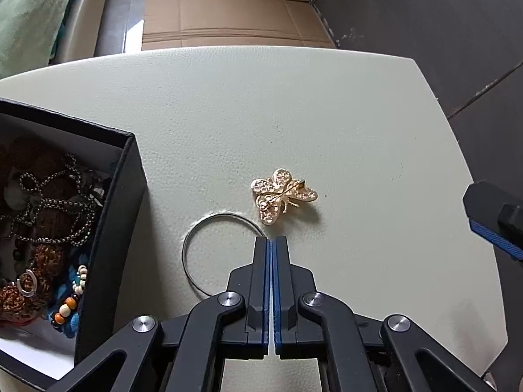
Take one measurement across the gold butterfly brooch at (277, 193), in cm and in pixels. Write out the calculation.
Physical size ≈ 3.3 cm
Edge pixels: (256, 206), (301, 180)
Size in pixels = √((301 - 256)² + (206 - 180)²) = 52 px
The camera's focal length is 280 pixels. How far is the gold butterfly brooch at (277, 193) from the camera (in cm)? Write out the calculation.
Depth = focal length × physical size / size in pixels = 280 × 3.3 / 52 = 17.8 cm
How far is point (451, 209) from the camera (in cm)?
21.2
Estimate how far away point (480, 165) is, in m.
0.498
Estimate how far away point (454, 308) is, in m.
0.177
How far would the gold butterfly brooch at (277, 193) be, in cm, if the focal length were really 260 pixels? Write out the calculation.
Depth = focal length × physical size / size in pixels = 260 × 3.3 / 52 = 16.5 cm
